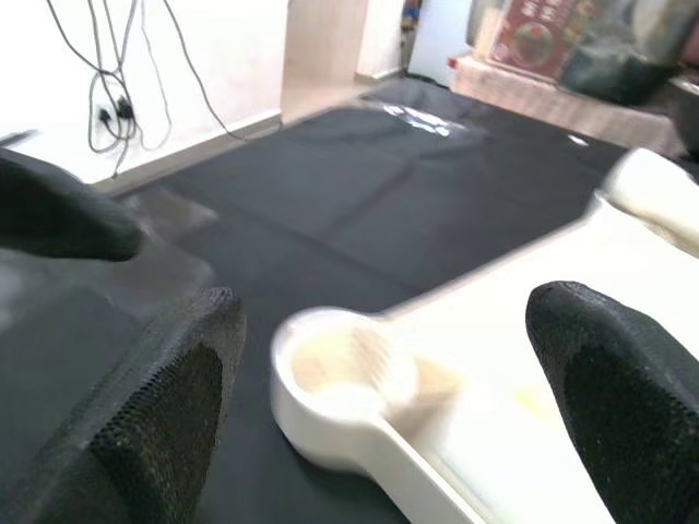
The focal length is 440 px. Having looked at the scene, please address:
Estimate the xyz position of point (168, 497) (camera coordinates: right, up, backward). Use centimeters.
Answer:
(-2.7, -3.5, -6.4)

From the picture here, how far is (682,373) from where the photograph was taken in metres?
0.062

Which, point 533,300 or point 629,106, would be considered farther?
point 629,106

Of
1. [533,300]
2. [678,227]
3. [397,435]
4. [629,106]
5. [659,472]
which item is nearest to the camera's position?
[659,472]

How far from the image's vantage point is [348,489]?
0.174 meters

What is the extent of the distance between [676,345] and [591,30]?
1030 mm

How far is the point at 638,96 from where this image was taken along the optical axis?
0.899 metres

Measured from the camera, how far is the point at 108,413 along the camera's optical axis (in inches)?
2.30

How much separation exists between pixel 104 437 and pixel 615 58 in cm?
107.6

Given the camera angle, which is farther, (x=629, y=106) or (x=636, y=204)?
(x=629, y=106)

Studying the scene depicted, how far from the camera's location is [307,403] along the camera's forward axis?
16.4 centimetres

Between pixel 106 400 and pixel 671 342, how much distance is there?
0.278ft

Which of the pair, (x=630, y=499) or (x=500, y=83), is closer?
(x=630, y=499)

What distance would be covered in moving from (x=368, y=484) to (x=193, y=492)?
0.397ft

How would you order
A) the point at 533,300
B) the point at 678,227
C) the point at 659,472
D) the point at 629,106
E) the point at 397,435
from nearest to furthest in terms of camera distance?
the point at 659,472 → the point at 533,300 → the point at 397,435 → the point at 678,227 → the point at 629,106

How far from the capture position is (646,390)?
0.064 meters

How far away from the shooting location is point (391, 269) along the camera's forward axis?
0.974 feet

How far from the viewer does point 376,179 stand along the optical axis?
40.0cm

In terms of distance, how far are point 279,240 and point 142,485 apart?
9.44 inches

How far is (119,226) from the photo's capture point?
0.162m

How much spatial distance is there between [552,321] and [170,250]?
0.229 meters

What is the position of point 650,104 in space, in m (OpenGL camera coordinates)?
(0.605, 0.313, -0.904)

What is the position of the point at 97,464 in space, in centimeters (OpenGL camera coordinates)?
(-3.2, -2.6, -5.5)
